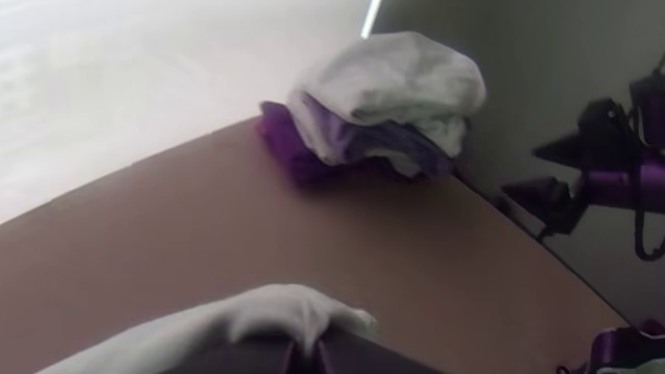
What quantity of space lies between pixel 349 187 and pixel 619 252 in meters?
1.80

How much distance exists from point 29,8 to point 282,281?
1.772 feet

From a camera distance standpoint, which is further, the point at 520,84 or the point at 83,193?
the point at 520,84

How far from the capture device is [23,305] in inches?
14.66

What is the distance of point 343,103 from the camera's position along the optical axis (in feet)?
1.85

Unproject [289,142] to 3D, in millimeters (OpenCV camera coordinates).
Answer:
(-64, -67, 645)

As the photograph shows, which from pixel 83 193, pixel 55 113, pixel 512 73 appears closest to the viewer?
pixel 83 193

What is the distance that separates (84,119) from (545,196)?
70.8 centimetres

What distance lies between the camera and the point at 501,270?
63.3cm

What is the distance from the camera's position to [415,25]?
1305mm

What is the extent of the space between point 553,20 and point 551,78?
0.25 meters

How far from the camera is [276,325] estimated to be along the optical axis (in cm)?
9.2

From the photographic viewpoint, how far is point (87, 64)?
24.32 inches

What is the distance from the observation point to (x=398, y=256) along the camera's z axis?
59.3 centimetres

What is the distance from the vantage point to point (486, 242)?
0.67m

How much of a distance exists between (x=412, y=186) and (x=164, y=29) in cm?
51.6

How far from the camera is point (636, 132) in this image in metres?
0.32

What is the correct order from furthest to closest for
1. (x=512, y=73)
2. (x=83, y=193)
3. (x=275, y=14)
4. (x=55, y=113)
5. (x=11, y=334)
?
(x=512, y=73) > (x=275, y=14) > (x=55, y=113) > (x=83, y=193) > (x=11, y=334)

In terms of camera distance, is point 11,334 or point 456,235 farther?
point 456,235

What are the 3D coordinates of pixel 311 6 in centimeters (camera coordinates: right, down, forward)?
(-4.2, -41.6, 93.8)

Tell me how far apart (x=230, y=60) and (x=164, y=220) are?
45.8 cm

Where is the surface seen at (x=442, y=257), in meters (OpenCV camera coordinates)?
(0.162, 0.102, 0.616)

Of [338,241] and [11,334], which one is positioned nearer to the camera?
[11,334]
